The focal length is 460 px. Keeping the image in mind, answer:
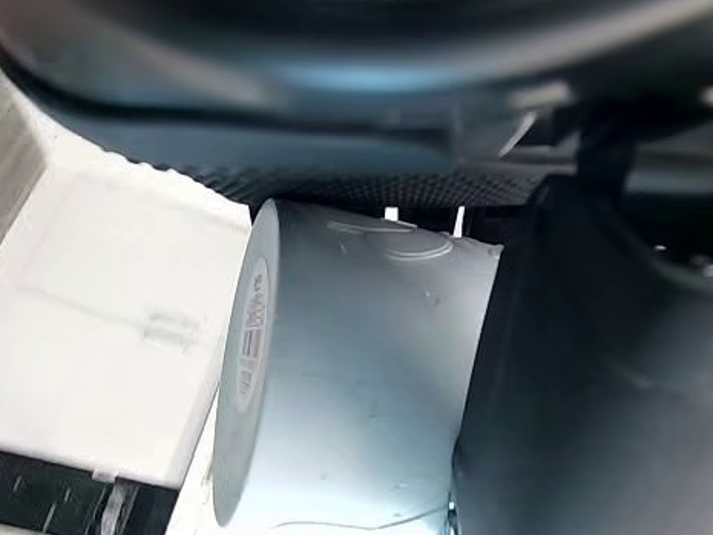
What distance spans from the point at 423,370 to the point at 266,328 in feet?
0.09

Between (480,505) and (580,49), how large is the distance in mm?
57

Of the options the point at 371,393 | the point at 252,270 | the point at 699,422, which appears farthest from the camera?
the point at 252,270

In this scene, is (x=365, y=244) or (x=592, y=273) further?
(x=365, y=244)

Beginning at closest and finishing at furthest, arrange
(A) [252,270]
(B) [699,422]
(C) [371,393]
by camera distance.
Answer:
(B) [699,422], (C) [371,393], (A) [252,270]

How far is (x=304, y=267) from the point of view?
0.262ft

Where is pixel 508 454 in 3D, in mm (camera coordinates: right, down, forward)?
(20, 25, 57)

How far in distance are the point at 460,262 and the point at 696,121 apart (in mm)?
46

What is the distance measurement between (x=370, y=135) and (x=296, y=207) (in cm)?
3.6

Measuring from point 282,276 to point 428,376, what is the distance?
3.0 cm

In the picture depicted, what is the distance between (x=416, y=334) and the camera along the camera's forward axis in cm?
7.7

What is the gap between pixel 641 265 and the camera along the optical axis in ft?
0.14

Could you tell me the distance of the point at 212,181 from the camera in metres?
0.09

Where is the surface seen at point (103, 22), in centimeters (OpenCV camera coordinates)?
(-2.5, -2.4, 5.1)

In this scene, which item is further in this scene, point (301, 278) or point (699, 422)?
point (301, 278)

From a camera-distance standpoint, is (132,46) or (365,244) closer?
(132,46)

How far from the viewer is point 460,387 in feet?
0.24

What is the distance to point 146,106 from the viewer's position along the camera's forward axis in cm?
5.8

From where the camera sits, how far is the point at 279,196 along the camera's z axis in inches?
3.62

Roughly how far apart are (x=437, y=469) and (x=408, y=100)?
56 mm

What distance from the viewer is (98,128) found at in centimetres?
6.1

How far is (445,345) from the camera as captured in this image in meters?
0.08

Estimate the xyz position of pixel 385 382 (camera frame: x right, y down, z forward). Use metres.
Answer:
(0.005, 0.019, 0.074)
